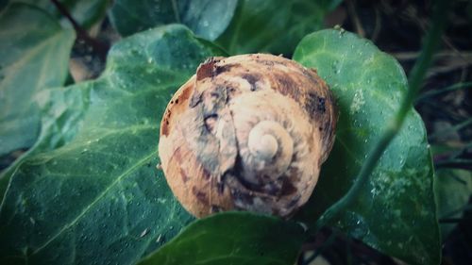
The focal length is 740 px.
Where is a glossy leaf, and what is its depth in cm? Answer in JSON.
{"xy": [358, 133], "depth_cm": 13.8}
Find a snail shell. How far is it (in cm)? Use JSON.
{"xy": [247, 135], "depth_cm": 11.9}
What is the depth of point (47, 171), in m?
0.14
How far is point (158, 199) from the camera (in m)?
0.14
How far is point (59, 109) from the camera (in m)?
0.17
